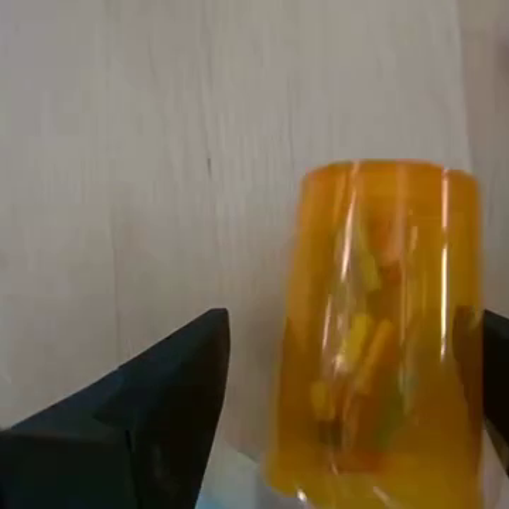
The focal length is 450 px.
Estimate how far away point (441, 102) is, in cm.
12.3
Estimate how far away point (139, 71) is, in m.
0.121
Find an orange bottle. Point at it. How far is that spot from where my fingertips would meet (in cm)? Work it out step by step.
Where the fingertips would meet: at (350, 330), depth ≈ 10.9 cm
Orange bottle: at (390, 325), depth ≈ 8.7 cm
Forward = object depth - fingertip depth = 8.7 - 10.9 = -2.2 cm
Right of the fingertips ≈ 0.6 cm
Down from the fingertips ≈ -0.5 cm
Straight-line distance = sqrt(forward^2 + right^2 + down^2) = sqrt((-2.2)^2 + 0.6^2 + (-0.5)^2) = 2.3 cm
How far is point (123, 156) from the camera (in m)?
0.119
